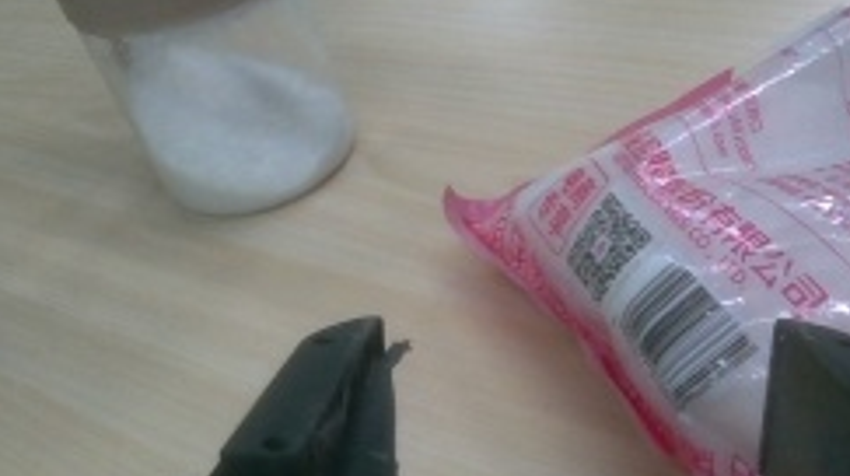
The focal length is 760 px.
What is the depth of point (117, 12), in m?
0.233
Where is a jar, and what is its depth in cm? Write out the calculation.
Pixel: (211, 71)
Edge pixels: (103, 70), (305, 1)
Size in pixels = sqrt((305 - 103)^2 + (70 - 1)^2) = 213 px
Physical size: about 7.2 cm
Distance from the camera = focal length * physical size / size in pixels = 760 * 7.2 / 213 = 25.7 cm
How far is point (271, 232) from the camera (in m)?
0.283
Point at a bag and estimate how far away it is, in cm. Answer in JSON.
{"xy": [848, 197], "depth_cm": 16.4}
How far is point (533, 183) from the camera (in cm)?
22.1
